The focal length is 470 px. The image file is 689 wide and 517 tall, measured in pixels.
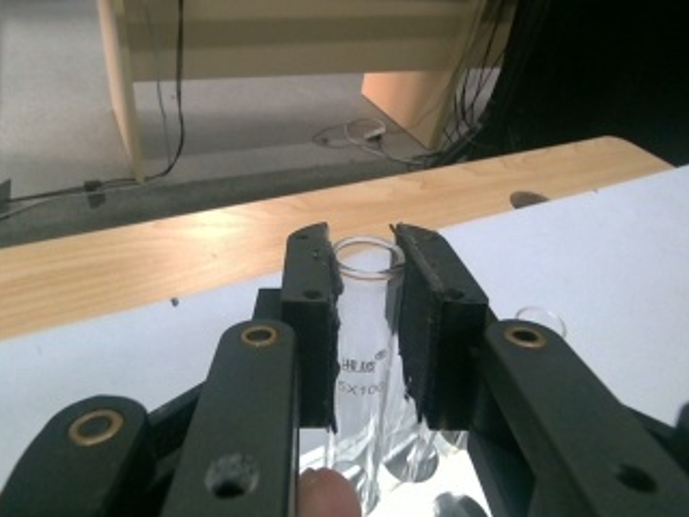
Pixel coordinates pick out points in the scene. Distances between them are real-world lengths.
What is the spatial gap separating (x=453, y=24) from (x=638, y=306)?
5.262 feet

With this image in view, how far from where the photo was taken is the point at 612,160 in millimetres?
570

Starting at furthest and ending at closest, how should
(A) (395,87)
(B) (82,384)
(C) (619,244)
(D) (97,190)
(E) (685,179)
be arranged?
1. (A) (395,87)
2. (D) (97,190)
3. (E) (685,179)
4. (C) (619,244)
5. (B) (82,384)

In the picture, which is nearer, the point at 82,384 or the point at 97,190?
the point at 82,384

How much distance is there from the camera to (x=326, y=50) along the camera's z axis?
1532mm

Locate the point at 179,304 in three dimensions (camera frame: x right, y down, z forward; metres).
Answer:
(-0.097, 0.027, 0.270)

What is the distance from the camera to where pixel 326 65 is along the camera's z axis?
5.160 feet

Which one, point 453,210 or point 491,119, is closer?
point 453,210

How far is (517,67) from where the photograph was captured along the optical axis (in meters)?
1.378

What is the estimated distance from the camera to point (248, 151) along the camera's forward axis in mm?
1745

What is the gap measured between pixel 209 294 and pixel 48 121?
73.81 inches

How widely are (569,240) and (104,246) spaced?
36.0cm

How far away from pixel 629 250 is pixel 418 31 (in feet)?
4.843

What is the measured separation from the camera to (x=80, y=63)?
2.158m

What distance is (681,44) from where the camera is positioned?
1.108 m

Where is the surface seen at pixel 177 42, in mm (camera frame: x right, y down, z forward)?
(-465, -603, 1269)

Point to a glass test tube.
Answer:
(364, 356)

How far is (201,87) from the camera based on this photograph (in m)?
2.127
